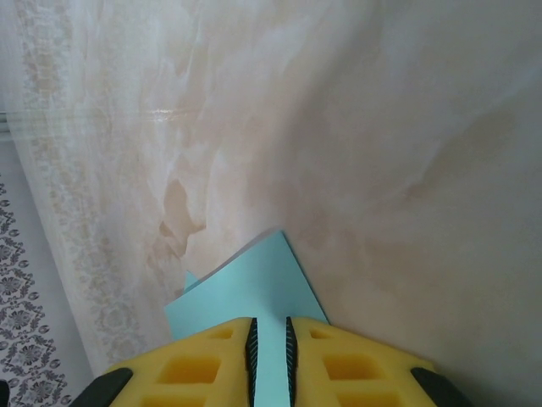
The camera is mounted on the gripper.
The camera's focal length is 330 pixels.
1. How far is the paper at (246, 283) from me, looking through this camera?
10.9 cm
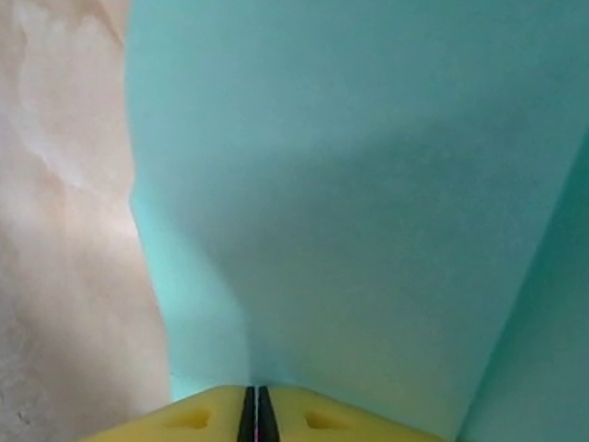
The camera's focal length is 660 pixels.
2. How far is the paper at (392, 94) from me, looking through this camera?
7.0 cm
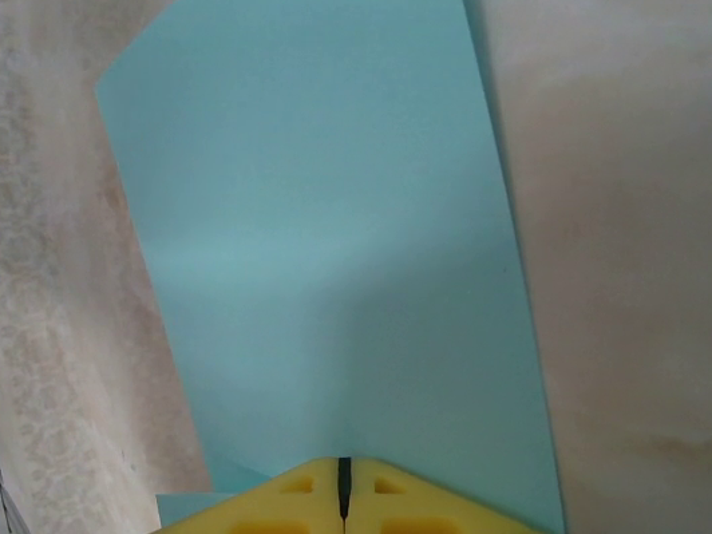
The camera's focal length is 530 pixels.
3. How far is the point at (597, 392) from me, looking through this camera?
6.0 cm
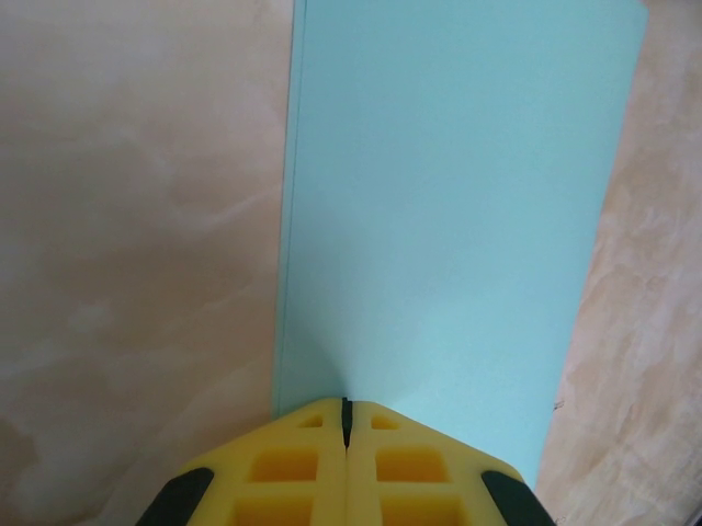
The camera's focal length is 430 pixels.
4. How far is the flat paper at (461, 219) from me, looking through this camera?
9.9 cm
